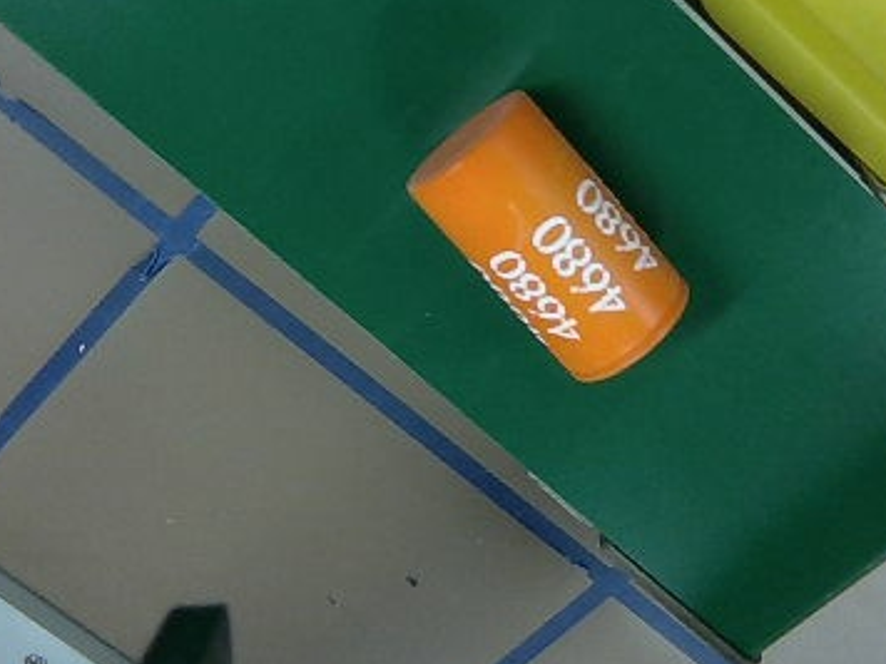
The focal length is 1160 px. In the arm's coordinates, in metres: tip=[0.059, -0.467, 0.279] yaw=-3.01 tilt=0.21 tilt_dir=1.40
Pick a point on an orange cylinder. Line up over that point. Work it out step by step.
Orange cylinder: at (516, 197)
Where the gripper would land: (570, 217)
Error right in the image ≈ -0.015 m
Error up in the image ≈ 0.007 m
Image right, in the arm's axes = (cos(yaw), sin(yaw)) = (cos(-3.01), sin(-3.01)) = (-0.991, -0.131)
Image up, in the arm's axes = (-sin(yaw), cos(yaw)) = (0.131, -0.991)
Move = error right × image right + error up × image up = -0.015 × (-0.991, -0.131) + 0.007 × (0.131, -0.991) = (0.016, -0.005) m
New position = tip + move = (0.059, -0.467) + (0.016, -0.005) = (0.075, -0.472) m
Distance to move = √(0.016² + (-0.005)²) = 0.017 m
Lined up to begin with (within 0.02 m)? 0.017 < 0.02, so yes
